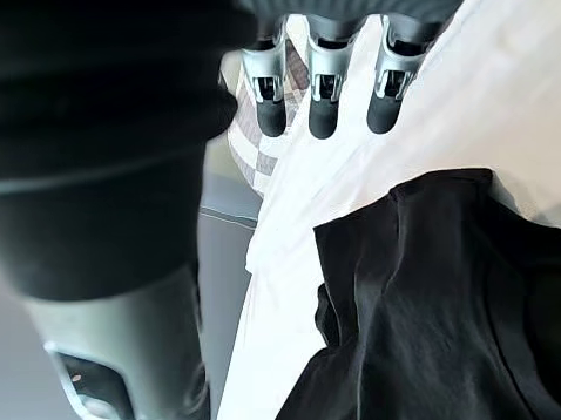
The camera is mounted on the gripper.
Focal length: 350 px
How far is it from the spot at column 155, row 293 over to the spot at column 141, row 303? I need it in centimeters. 0.3cm.
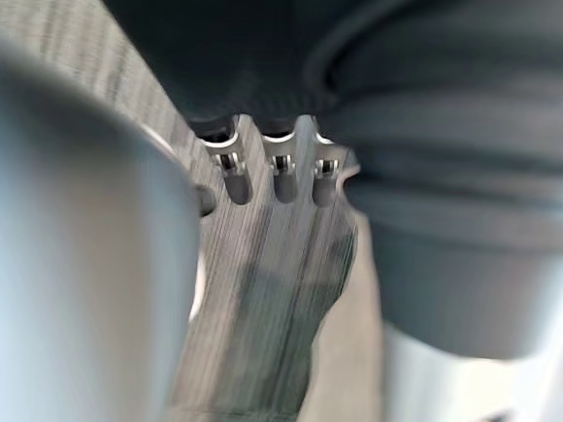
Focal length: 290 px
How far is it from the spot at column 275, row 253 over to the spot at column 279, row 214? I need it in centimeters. 7.9cm.
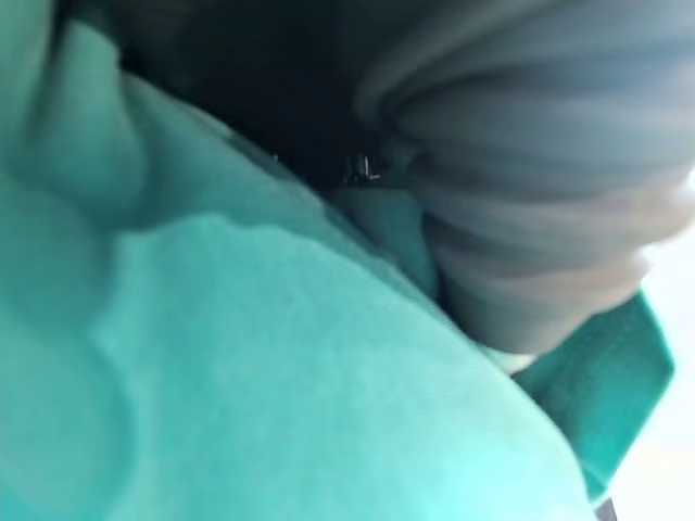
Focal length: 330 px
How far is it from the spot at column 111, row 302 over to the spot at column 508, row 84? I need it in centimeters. 6.7cm.
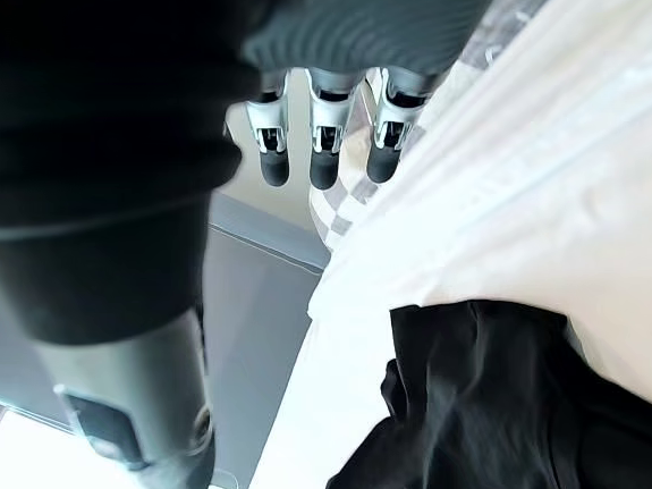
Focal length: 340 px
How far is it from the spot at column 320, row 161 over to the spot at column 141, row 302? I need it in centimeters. 14.7cm.
